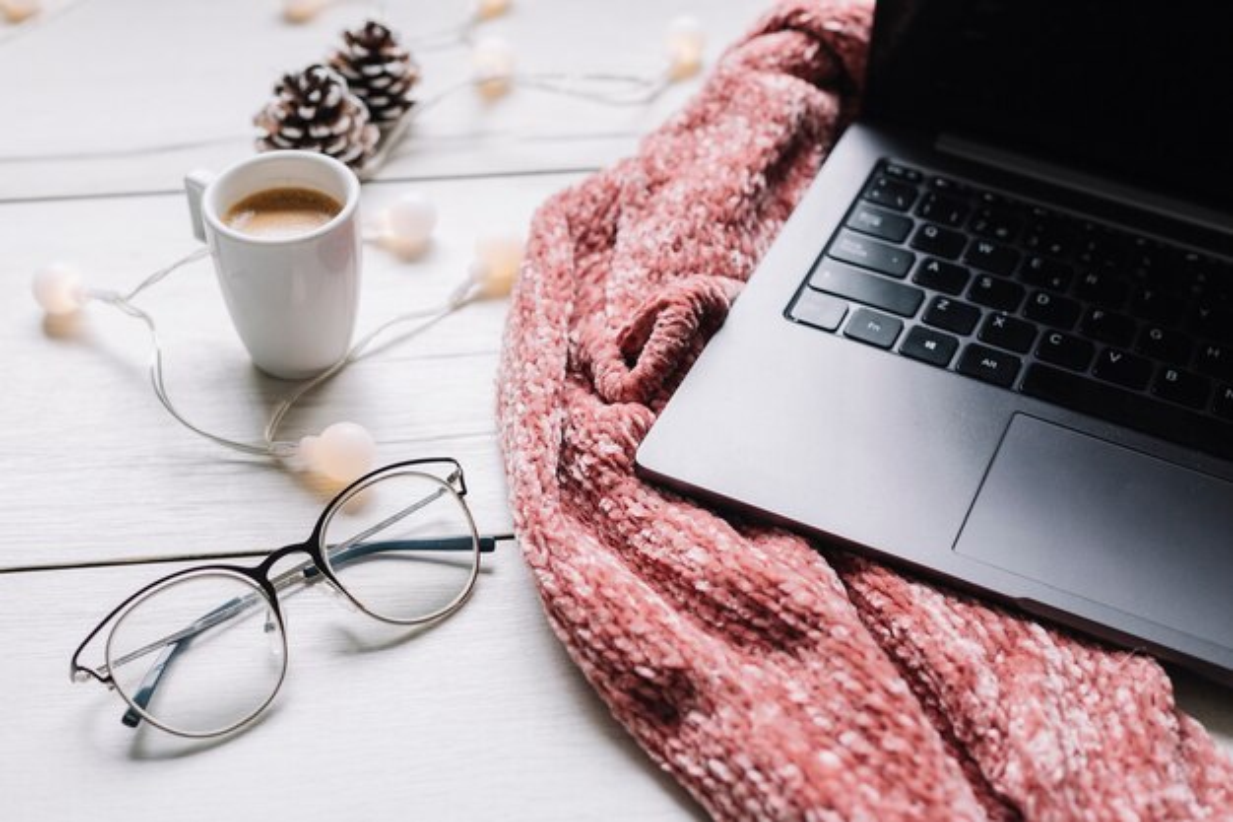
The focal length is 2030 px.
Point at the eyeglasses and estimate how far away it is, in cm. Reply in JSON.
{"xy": [241, 617], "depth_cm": 68.8}
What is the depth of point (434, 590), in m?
0.697
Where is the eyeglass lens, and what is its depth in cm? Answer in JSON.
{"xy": [199, 653], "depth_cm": 68.1}
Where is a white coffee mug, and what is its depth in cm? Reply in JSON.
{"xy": [284, 269], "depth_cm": 71.6}
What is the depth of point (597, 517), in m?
0.698
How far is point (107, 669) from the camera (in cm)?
66.2
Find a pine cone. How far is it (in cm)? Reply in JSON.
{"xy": [318, 117], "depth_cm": 83.8}
